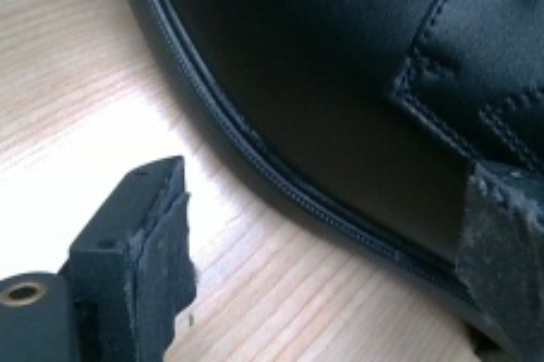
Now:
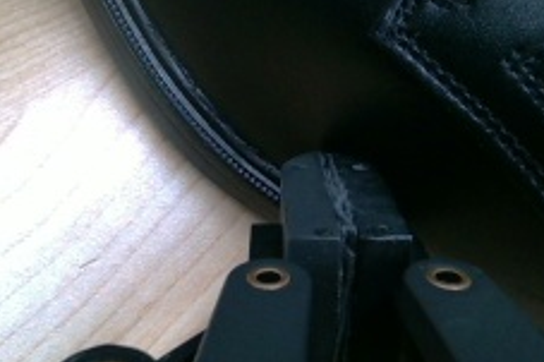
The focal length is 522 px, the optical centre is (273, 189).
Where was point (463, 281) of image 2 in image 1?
on the gripper
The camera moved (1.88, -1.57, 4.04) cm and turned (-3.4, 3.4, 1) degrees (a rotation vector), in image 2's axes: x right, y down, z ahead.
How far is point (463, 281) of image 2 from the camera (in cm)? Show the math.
In image 1: it moves with the camera, so can't triangulate
Depth ~ 7.2 cm
